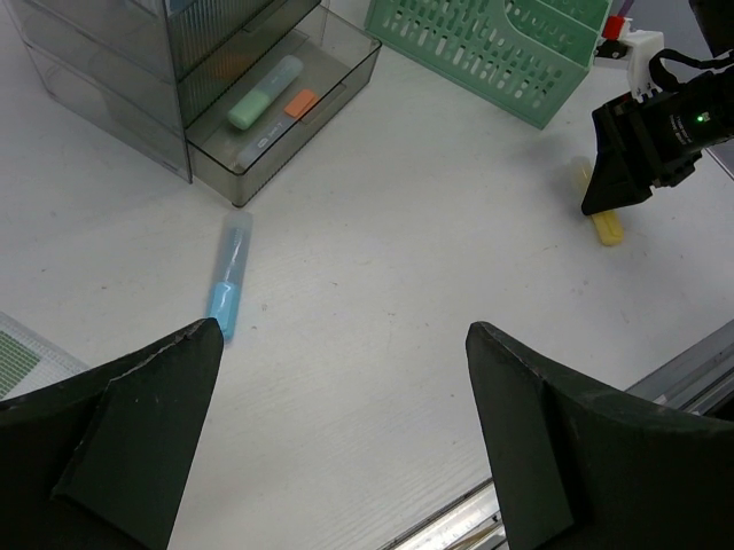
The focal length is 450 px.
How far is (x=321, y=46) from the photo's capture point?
53.0 cm

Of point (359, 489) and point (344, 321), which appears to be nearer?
point (359, 489)

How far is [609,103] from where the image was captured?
0.421m

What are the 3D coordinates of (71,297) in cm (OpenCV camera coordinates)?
(-22.2, 1.4, 34.6)

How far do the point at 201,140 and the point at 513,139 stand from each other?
35.6 cm

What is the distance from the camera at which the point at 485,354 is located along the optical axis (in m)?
0.127

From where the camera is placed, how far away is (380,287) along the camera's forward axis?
1.350 ft

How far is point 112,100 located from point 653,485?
42.8 cm

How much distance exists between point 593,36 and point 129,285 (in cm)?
56.2

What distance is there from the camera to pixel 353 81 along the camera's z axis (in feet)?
1.558

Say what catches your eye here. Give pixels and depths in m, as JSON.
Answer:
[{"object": "pen", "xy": [227, 282], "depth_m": 0.365}]

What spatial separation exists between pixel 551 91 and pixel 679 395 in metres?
0.353

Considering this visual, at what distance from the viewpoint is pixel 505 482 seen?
0.110 m

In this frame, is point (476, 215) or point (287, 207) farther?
point (476, 215)

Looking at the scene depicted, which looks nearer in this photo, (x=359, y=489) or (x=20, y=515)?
(x=20, y=515)

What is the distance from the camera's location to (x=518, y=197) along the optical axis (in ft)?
1.637

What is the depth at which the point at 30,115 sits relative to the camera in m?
0.405

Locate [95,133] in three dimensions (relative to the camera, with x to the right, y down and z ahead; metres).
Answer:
(-0.243, -0.135, 0.412)
